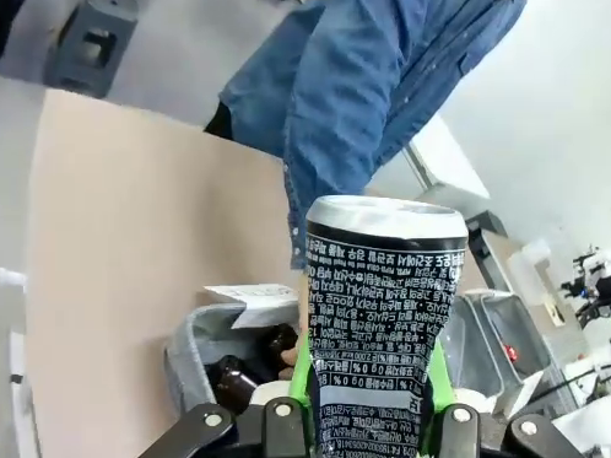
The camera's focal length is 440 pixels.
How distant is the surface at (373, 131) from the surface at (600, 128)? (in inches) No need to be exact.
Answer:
Somewhere around 108 inches.
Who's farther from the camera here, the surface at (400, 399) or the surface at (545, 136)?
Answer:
Farther: the surface at (545, 136)
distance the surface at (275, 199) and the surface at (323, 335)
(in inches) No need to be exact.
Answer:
The distance is about 26 inches.
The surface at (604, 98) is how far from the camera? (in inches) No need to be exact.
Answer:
Its depth is about 95 inches.
